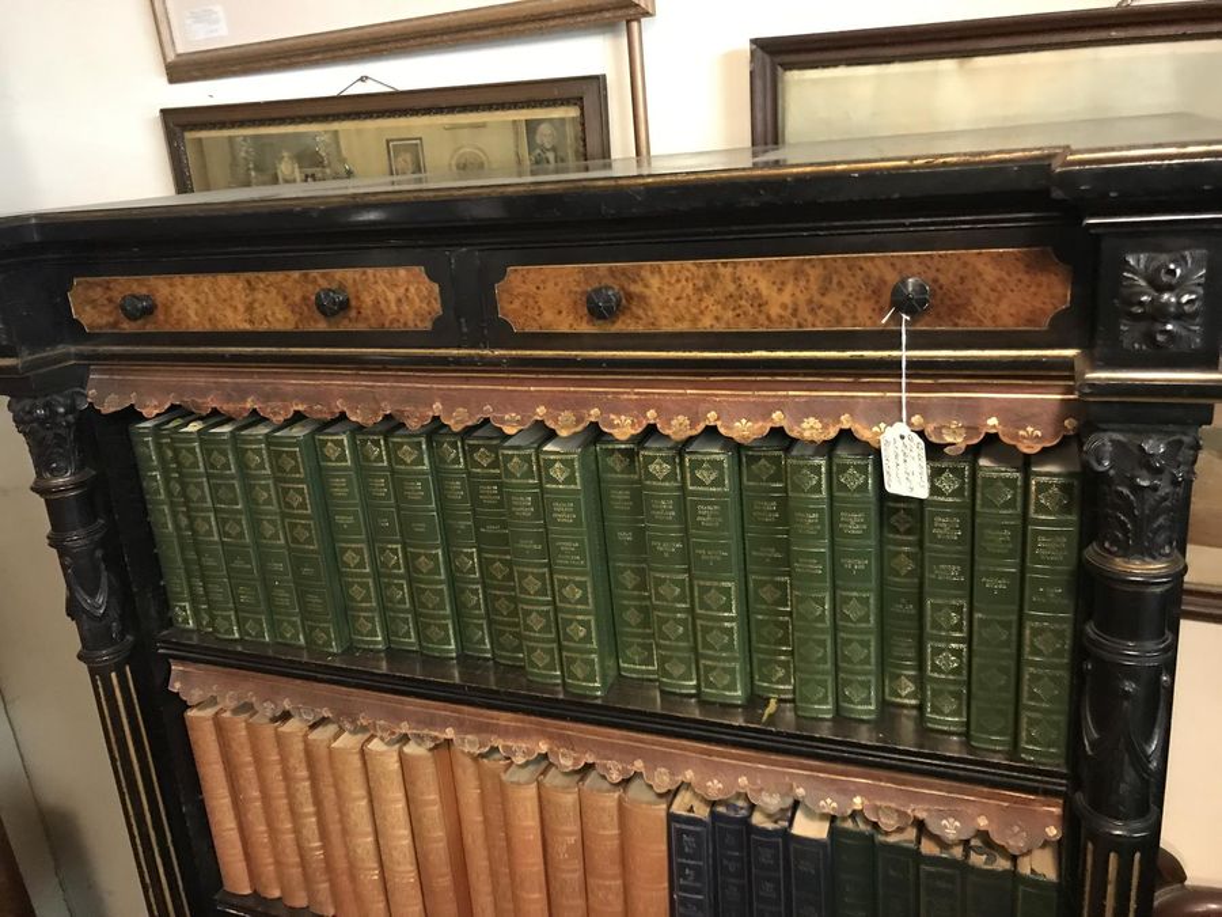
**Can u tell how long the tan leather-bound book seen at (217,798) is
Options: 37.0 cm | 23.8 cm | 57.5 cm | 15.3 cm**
15.3 cm

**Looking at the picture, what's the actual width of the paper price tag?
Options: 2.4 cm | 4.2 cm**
2.4 cm

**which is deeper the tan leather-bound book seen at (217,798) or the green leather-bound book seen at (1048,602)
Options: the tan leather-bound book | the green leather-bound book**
the tan leather-bound book

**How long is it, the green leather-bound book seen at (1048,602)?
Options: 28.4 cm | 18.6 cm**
18.6 cm

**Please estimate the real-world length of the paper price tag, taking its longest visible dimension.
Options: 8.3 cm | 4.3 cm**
4.3 cm

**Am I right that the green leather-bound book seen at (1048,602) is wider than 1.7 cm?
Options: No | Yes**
Yes

